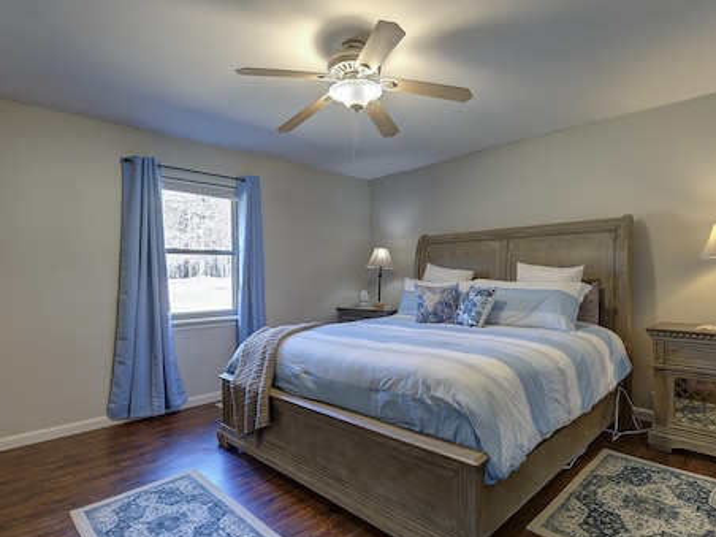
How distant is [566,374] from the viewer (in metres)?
2.11

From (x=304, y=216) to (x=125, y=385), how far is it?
7.71ft

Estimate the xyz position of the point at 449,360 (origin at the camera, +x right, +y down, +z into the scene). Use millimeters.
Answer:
(423, 421, 1893)

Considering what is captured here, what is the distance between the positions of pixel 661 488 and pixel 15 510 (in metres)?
3.40

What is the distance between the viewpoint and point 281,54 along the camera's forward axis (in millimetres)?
2445

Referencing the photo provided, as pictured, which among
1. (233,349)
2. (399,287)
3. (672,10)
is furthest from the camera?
(399,287)

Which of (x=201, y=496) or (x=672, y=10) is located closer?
(x=672, y=10)

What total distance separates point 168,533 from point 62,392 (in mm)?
1918

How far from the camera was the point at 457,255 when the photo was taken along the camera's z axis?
4.22 metres

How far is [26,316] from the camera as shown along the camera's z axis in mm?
3262

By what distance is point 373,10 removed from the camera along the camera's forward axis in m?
2.02

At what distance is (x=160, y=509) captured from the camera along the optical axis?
7.32 ft

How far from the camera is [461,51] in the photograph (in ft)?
7.72

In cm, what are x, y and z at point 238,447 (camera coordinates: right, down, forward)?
(-77, 118, 285)

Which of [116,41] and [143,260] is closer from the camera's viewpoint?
[116,41]

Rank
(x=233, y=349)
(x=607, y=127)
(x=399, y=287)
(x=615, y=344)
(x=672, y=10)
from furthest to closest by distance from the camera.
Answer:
(x=399, y=287)
(x=233, y=349)
(x=607, y=127)
(x=615, y=344)
(x=672, y=10)

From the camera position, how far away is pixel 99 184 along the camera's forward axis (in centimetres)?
356

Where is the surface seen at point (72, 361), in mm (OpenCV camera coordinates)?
(-2160, 718, 3417)

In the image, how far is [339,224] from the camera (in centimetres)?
514

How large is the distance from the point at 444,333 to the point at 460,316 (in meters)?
0.43

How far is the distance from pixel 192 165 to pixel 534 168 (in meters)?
3.14

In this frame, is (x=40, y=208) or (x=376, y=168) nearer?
(x=40, y=208)

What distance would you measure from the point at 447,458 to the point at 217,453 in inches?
74.0
